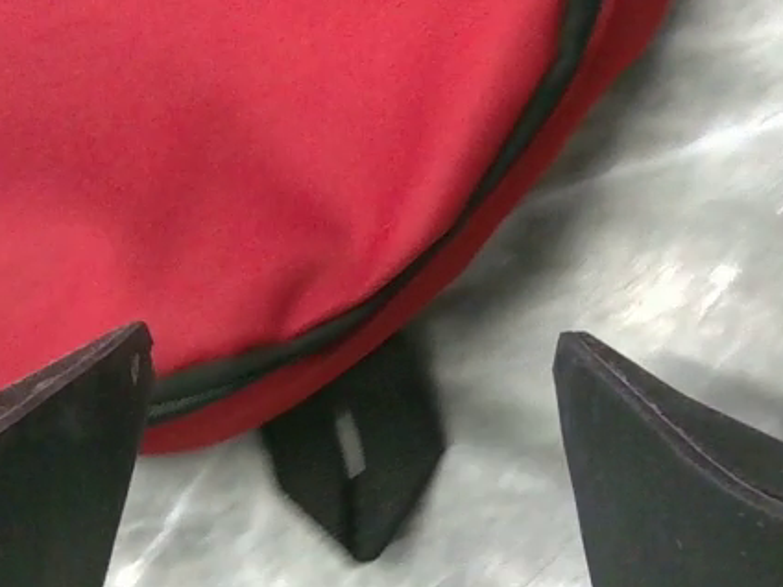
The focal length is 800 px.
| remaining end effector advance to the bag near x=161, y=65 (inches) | 4 |
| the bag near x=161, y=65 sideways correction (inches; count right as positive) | -2 |
